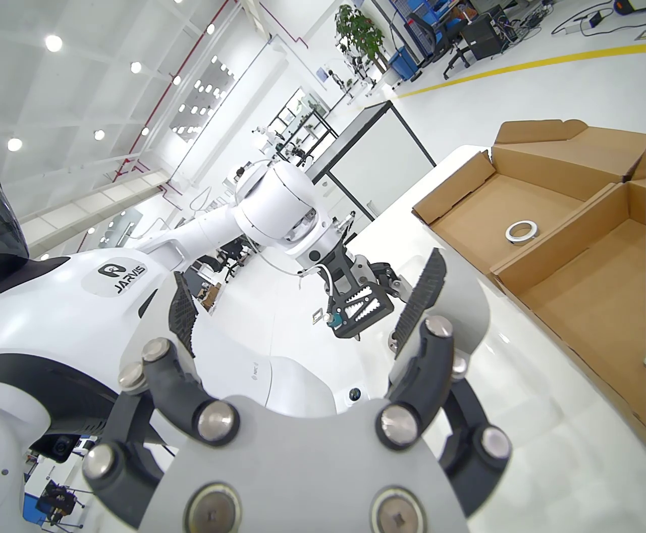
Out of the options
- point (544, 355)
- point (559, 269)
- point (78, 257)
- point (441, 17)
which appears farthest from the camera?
point (441, 17)

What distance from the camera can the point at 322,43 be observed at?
4.51 m

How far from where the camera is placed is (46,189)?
4.23 meters

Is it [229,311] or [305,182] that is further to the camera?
[229,311]

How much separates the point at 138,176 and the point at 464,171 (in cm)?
703.2

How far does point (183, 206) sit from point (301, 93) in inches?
150.97

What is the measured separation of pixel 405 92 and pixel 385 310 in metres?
5.22

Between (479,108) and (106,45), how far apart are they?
201.68 inches

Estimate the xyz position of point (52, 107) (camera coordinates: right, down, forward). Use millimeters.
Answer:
(-3815, -2306, 3358)

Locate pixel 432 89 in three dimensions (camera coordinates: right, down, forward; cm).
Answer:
(186.9, -255.9, 343.3)

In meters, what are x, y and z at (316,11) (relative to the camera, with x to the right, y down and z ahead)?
(0.175, -4.599, 4.186)

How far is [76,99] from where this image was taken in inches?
141.53

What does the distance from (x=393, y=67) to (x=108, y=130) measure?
5.47 metres

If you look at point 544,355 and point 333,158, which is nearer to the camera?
point 544,355

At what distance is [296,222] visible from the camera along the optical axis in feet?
1.06

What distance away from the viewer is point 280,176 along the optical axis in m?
0.29

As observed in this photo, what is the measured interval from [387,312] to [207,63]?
6664 mm

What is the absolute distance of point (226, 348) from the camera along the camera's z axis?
45.9 centimetres

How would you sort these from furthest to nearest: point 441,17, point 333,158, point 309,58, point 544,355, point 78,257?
point 309,58 > point 441,17 > point 333,158 > point 78,257 > point 544,355

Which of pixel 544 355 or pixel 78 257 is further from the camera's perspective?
pixel 78 257

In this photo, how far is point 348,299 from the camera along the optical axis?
261 millimetres

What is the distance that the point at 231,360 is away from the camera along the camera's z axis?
450mm

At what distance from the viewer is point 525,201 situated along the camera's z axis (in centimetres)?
45.7
